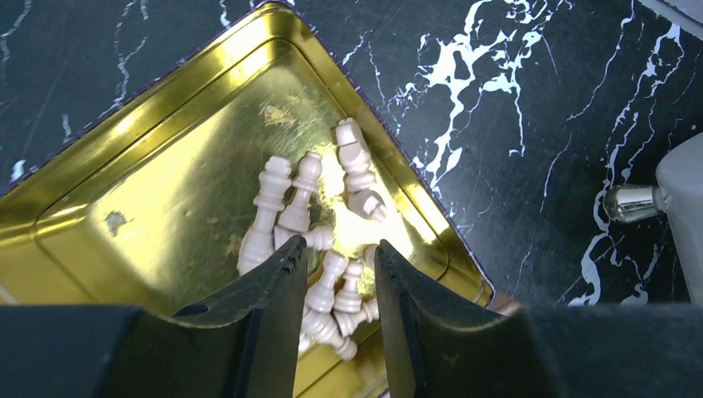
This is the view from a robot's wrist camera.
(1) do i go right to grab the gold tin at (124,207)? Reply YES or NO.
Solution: NO
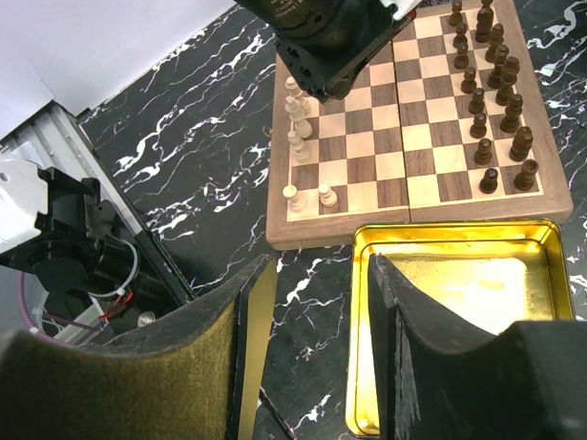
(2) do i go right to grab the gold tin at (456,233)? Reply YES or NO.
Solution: YES
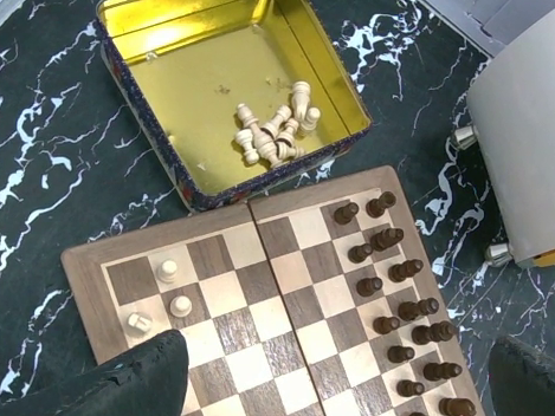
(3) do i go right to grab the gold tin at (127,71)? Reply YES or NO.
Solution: NO
